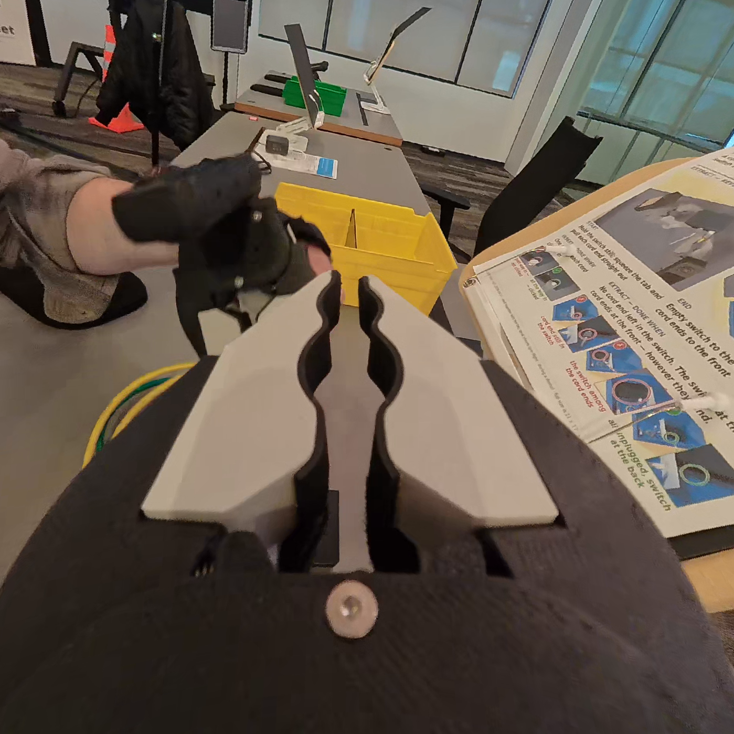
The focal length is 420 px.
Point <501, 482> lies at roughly 7 centimetres from the camera.
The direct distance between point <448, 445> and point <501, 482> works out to 1 centimetre.
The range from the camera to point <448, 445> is 8 centimetres.
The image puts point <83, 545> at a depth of 6 centimetres.
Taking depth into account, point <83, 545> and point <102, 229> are 41 centimetres apart.
